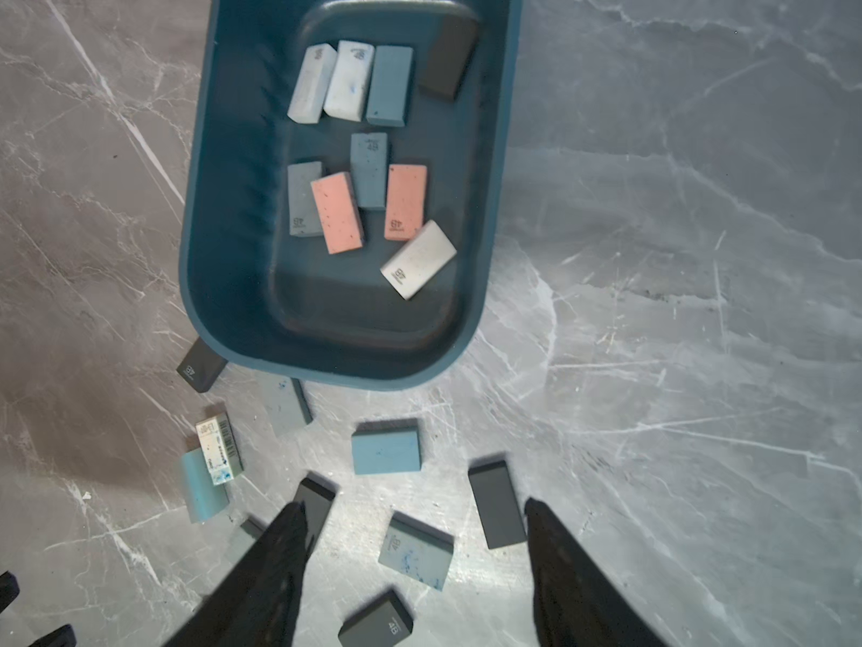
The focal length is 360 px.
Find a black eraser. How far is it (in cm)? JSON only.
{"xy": [446, 59], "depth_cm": 23.0}
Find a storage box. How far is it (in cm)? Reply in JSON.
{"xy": [229, 236], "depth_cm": 22.2}
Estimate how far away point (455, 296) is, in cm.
23.4
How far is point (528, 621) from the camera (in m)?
0.230
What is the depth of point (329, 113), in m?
0.246
